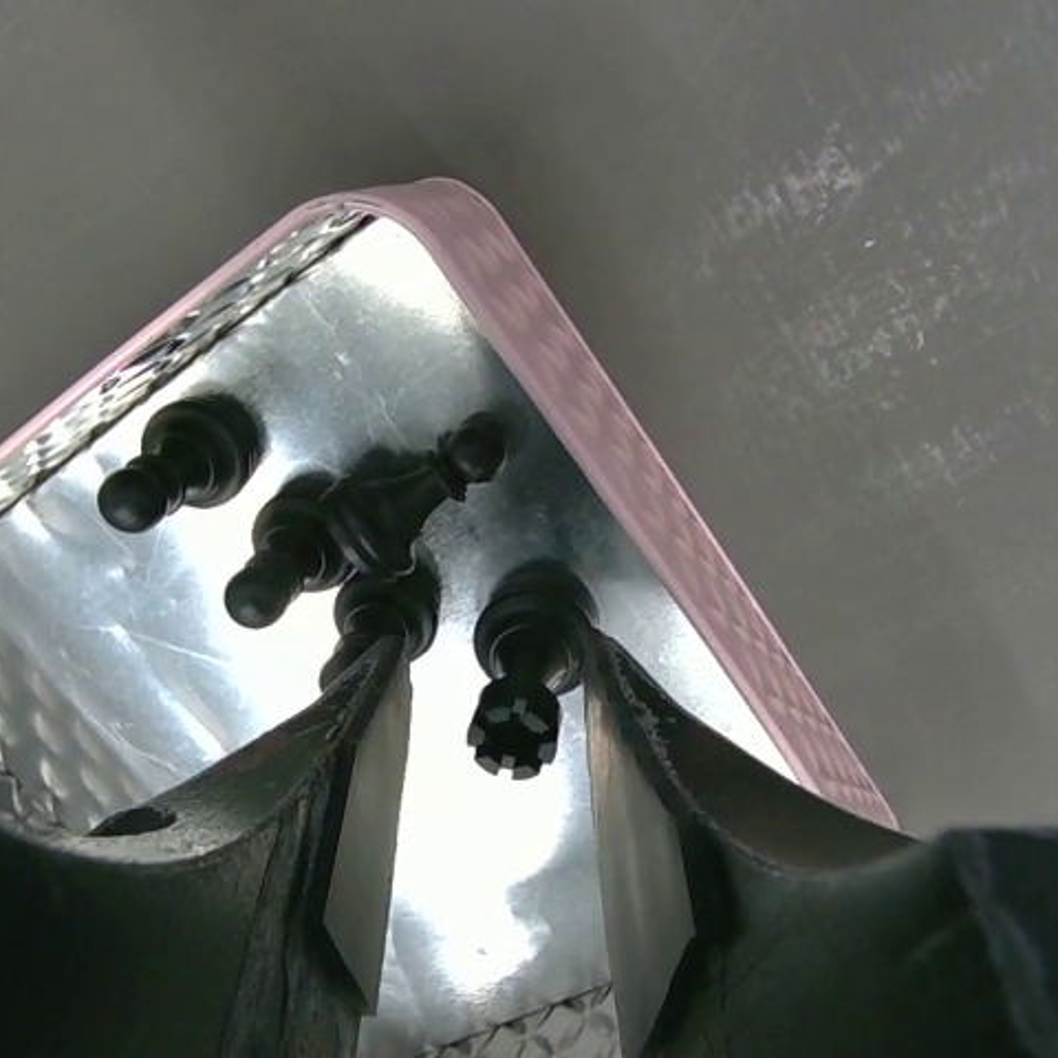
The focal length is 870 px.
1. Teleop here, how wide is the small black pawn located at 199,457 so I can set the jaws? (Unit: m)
0.018 m
